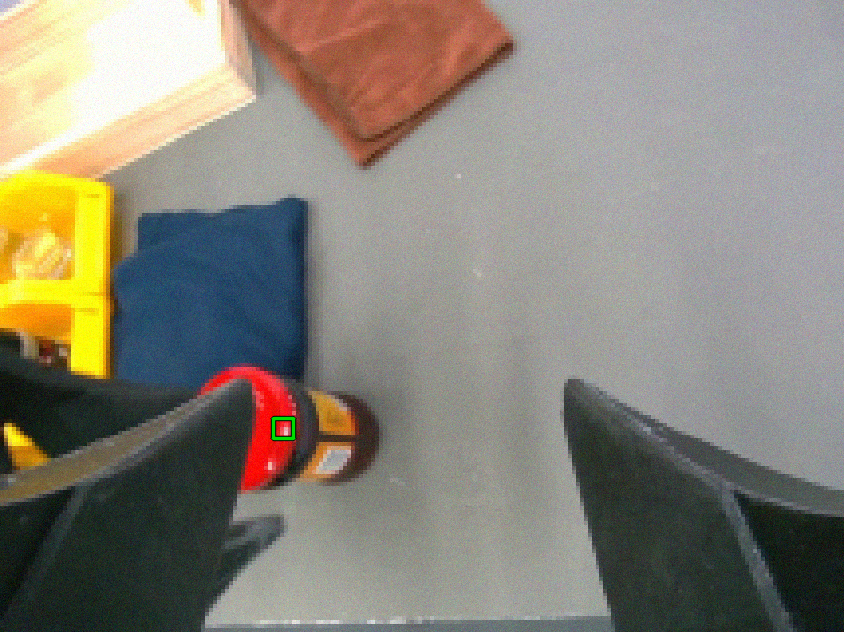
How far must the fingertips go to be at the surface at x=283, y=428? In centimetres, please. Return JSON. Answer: {"answer_cm": 14.0}
